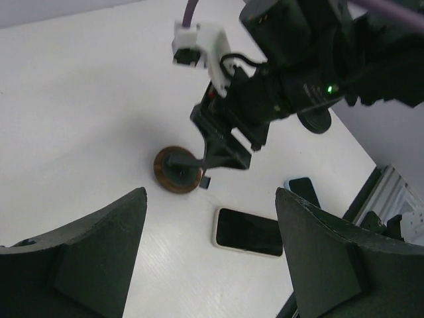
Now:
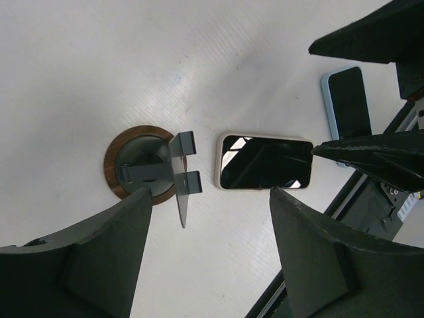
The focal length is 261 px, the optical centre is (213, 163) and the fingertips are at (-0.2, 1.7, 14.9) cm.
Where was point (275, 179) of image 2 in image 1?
[255, 244]
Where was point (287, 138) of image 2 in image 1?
[262, 216]
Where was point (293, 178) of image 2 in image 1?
[269, 246]
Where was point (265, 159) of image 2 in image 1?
[248, 229]
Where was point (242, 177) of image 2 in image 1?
[231, 239]
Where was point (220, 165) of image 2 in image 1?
[216, 228]
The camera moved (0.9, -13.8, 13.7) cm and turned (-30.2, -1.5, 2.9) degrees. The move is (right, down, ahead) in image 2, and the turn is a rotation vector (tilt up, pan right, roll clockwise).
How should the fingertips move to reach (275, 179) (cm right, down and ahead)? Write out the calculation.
In image 1: (255, 244)
Lens distortion: small
With the camera's turn undone = (255, 244) rotated by (30.2, 1.5, -2.9) degrees = (262, 101)
Shift in y = 101 − 179 = -78 px
Pixels from centre = 101 − 163 = -62 px
Depth = (focal length × move down − pixels from centre × move ahead) / shift = (261 × (-13.8) − (-62) × 13.7) / (-78) = (-3601.8 − (-849.4)) / (-78) = -2752.4 / (-78) = 35.3 cm
Right of the camera = (x − centre x) × depth / focal length = (275 − 213) × 35.3 / 261 = 8.4 cm
Down from the camera = (y − centre y) × depth / focal length = (179 − 163) × 35.3 / 261 = 2.2 cm
From the fingertips = (right, down, depth) − fingertips = (8.4, 2.2, 35.3) − (-0.2, 1.7, 14.9) = (8.6, 0.5, 20.4) cm
Would closing now pinch that exact spot? no
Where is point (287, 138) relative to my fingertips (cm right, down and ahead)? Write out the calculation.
In image 1: (262, 216)
Lens distortion: small
With the camera's turn undone = (262, 216) rotated by (30.2, 1.5, -2.9) degrees = (270, 72)
Shift in y = 72 − 138 = -66 px
Pixels from centre = 72 − 163 = -91 px
Depth = (focal length × move down − pixels from centre × move ahead) / shift = (261 × (-13.8) − (-91) × 13.7) / (-66) = (-3601.8 − (-1246.7)) / (-66) = -2355.1 / (-66) = 35.7 cm
Right of the camera = (x − centre x) × depth / focal length = (287 − 213) × 35.7 / 261 = 10.1 cm
Down from the camera = (y − centre y) × depth / focal length = (138 − 163) × 35.7 / 261 = -3.4 cm
From the fingertips = (right, down, depth) − fingertips = (10.1, -3.4, 35.7) − (-0.2, 1.7, 14.9) = (10.3, -5.1, 20.8) cm
Would closing now pinch that exact spot? no
